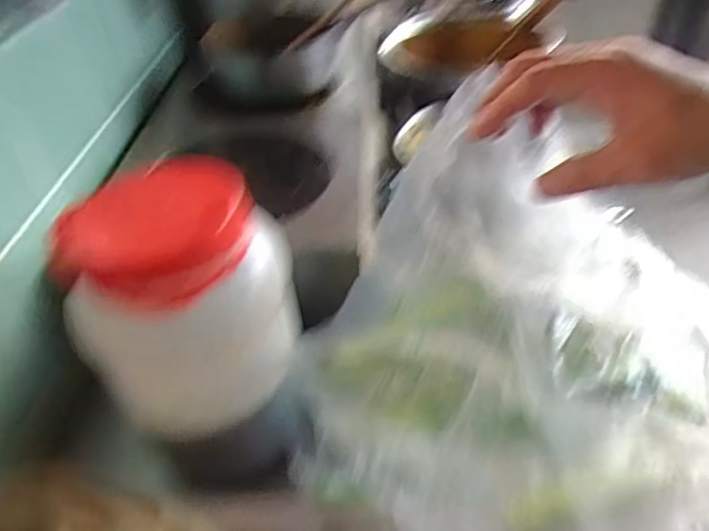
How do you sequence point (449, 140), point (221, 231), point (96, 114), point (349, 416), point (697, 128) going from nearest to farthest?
1. point (697, 128)
2. point (449, 140)
3. point (221, 231)
4. point (349, 416)
5. point (96, 114)

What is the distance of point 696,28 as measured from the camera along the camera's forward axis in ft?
4.792

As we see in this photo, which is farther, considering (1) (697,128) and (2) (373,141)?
(2) (373,141)

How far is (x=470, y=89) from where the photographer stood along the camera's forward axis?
379 mm

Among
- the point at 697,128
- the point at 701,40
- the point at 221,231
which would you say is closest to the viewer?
the point at 697,128

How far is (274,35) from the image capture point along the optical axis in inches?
38.31

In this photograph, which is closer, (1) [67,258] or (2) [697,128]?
(2) [697,128]

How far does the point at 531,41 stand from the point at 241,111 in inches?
21.35

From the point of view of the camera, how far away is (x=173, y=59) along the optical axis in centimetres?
82.7

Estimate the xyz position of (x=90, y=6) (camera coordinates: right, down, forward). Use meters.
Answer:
(-0.337, -0.330, 0.717)

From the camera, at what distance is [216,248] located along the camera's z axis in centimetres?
41.7

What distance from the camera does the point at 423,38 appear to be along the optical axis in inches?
41.84

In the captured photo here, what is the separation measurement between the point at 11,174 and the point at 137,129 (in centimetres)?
24.8

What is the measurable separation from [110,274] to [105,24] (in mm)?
499

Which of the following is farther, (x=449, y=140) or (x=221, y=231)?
(x=221, y=231)

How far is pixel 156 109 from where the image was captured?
2.670 ft

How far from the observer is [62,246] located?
403 millimetres

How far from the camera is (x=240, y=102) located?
0.820m

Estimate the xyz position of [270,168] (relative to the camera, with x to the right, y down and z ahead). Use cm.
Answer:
(-11.7, -13.5, 78.2)

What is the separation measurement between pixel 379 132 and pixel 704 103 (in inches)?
24.25

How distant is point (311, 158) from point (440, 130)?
42.2 cm

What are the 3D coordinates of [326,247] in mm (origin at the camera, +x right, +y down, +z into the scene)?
(-29, -18, 579)

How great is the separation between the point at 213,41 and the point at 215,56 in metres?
0.024
